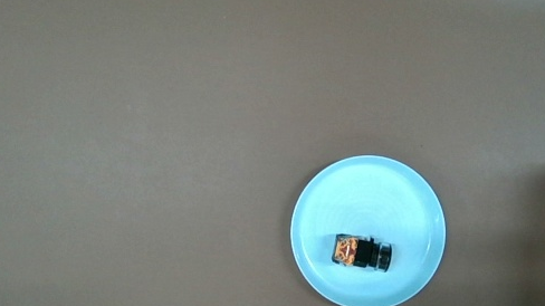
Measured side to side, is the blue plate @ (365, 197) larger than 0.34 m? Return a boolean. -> false
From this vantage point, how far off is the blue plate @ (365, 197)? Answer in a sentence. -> The distance between the lens and the blue plate @ (365, 197) is 53.4 cm.
